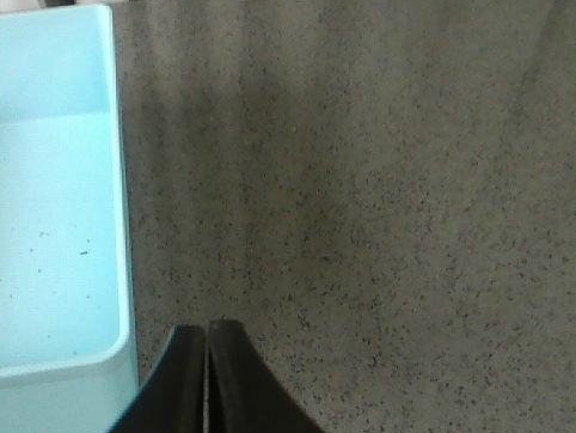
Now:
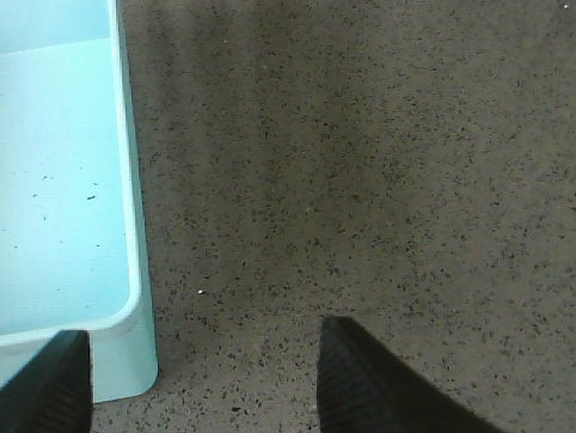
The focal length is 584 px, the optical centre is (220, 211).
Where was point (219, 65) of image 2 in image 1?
[205, 138]
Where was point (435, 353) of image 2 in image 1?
[396, 401]
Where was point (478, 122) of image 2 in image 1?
[436, 196]
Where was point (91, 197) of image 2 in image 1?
[83, 253]
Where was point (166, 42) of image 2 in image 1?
[158, 117]
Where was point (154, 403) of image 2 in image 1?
out of view
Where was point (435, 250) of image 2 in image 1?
[397, 308]
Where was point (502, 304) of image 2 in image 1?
[457, 358]
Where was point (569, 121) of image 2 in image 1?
[516, 197]
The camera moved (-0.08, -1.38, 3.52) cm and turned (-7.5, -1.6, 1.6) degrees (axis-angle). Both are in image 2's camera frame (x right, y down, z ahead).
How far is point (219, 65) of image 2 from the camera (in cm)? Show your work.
Same point in image 1: (205, 138)
Lens distortion: small
Corrected for the turn = (205, 138) rotated by (7.5, 1.6, -1.6) degrees = (218, 59)
Parallax in y = 59 − 65 = -6 px, too small to triangulate
Depth by eye ≈ 45.6 cm
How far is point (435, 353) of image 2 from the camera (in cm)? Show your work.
Same point in image 1: (396, 401)
Lens distortion: small
Corrected for the turn = (396, 401) rotated by (7.5, 1.6, -1.6) degrees = (412, 316)
Parallax in y = 316 − 353 = -37 px
Pixels from centre = 316 − 211 = 105 px
Depth = (focal length × move down − pixels from centre × move ahead) ÷ parallax = (584 × (-1.38) − 105 × 3.52) ÷ (-37) = (-805.92 − 369.6) ÷ (-37) = -1175.52 ÷ (-37) = 31.8 cm
